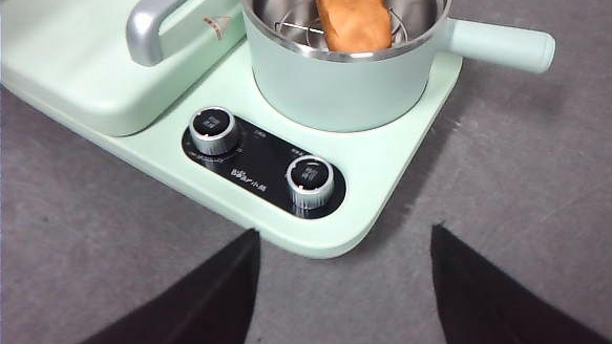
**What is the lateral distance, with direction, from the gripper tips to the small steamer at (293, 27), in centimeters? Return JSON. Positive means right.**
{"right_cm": -4.3}

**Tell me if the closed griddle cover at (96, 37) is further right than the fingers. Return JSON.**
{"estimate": false}

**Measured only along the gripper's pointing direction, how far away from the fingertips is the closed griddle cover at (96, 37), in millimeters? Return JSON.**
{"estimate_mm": 275}

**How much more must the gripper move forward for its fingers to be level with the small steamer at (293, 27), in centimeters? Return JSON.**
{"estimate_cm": 29.6}

